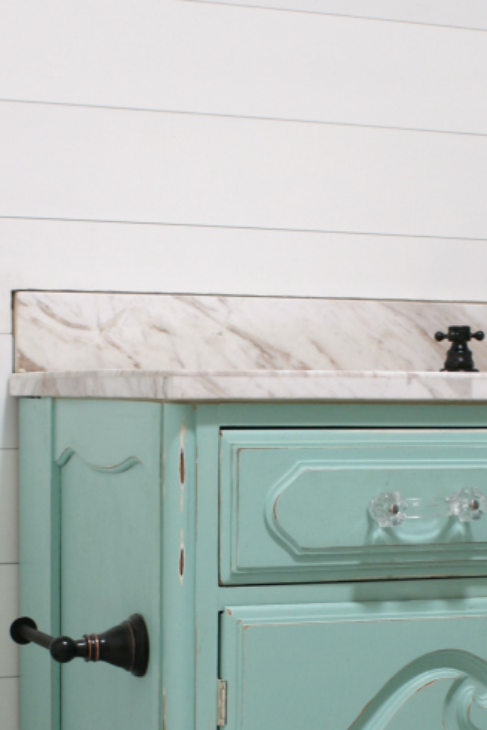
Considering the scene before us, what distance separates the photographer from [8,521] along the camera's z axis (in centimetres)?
169

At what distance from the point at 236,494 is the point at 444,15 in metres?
0.89

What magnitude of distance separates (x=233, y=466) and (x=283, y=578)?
0.36 feet

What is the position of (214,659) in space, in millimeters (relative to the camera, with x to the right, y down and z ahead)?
(-26, 254, 1208)

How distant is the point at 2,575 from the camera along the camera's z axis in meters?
1.68

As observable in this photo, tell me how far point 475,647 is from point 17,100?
2.76ft

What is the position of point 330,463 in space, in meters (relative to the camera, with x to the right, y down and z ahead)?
(0.08, 0.09, 1.24)

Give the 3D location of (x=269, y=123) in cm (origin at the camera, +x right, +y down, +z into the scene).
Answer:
(3, -29, 179)

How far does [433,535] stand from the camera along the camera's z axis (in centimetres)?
127

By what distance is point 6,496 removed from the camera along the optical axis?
5.53ft

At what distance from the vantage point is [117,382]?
132cm

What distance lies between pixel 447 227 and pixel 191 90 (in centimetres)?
37

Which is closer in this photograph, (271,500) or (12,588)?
(271,500)

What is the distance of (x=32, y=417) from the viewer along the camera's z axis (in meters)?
1.62

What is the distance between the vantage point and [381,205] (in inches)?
72.1

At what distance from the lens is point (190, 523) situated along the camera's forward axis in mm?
1198

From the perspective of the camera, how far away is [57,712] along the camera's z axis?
1.54 m

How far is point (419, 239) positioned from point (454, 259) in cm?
6

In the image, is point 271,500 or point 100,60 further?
point 100,60

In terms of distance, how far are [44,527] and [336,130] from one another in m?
0.63
